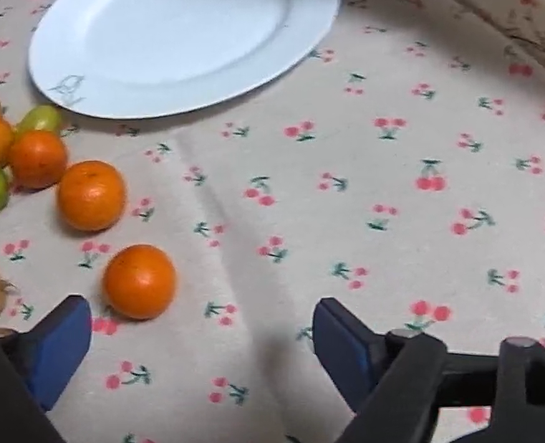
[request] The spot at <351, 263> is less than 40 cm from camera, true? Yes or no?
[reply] Yes
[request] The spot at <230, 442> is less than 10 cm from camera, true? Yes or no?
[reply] No
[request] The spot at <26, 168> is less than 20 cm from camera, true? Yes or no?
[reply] No
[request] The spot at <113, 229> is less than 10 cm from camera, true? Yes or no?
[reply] No
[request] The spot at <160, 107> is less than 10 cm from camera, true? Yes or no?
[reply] No
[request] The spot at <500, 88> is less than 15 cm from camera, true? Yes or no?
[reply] No
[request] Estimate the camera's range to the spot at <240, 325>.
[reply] About 20.6 cm.
